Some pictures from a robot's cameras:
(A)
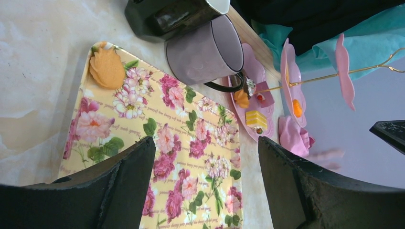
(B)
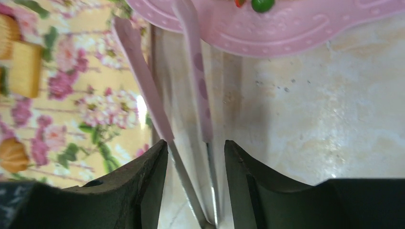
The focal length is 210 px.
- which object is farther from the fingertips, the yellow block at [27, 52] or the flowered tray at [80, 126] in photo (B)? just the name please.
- The yellow block
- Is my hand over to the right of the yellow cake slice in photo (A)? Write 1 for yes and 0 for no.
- 0
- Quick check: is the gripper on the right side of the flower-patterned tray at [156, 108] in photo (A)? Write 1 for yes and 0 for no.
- 1
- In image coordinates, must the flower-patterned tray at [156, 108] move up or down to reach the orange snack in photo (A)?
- Up
